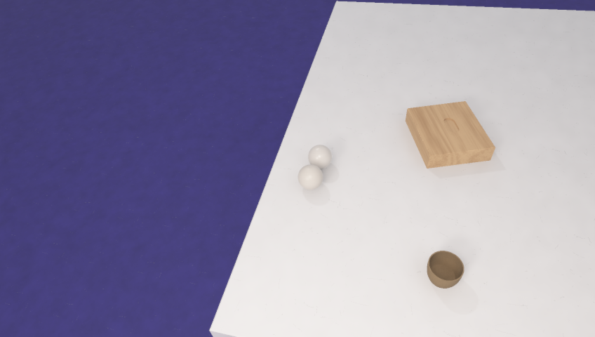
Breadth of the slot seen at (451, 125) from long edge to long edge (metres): 0.019 m
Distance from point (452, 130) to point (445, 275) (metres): 0.280 m
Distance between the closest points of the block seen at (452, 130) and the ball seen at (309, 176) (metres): 0.183 m
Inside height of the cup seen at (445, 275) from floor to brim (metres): 0.028 m
